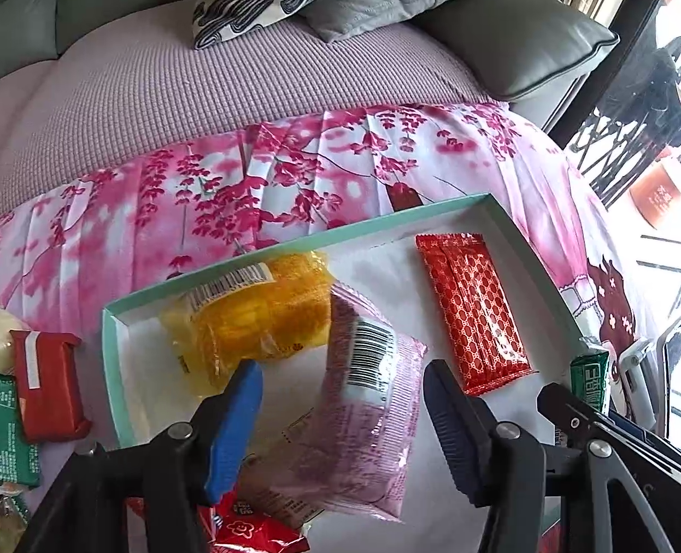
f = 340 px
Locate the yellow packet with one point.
260,321
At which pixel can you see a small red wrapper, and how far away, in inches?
250,534, 4.4 inches
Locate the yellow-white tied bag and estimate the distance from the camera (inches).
No yellow-white tied bag in this image.
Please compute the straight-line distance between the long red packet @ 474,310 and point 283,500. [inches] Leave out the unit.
6.4
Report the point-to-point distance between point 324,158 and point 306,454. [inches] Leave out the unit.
9.0
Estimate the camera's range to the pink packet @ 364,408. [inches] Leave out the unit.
4.9
